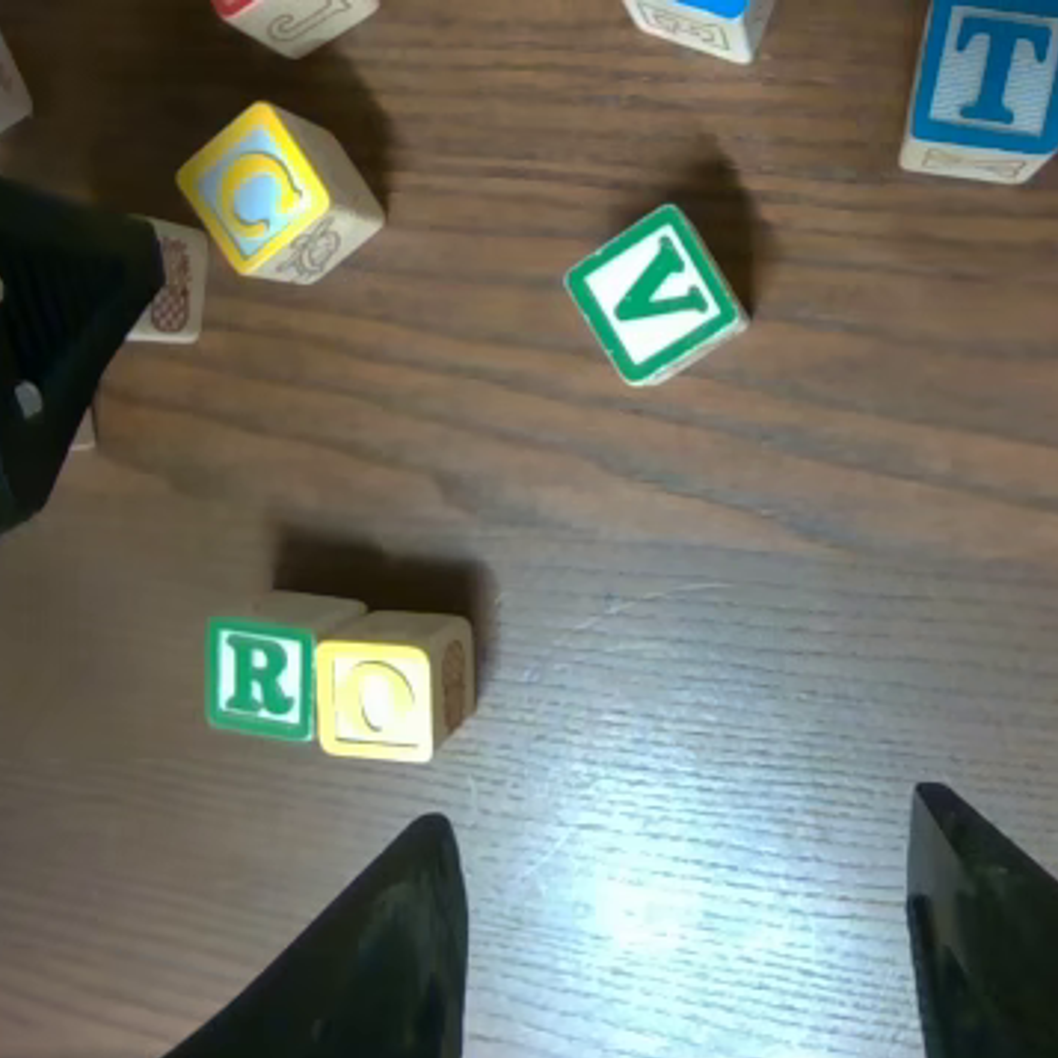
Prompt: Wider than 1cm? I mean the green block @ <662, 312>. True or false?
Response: true

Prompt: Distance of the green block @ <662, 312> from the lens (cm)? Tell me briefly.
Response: It's 21.1cm away.

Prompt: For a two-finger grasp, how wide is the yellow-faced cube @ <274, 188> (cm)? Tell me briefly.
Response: Approximately 4.0cm.

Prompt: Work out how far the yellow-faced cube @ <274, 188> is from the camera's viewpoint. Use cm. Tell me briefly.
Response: 22.2cm or so.

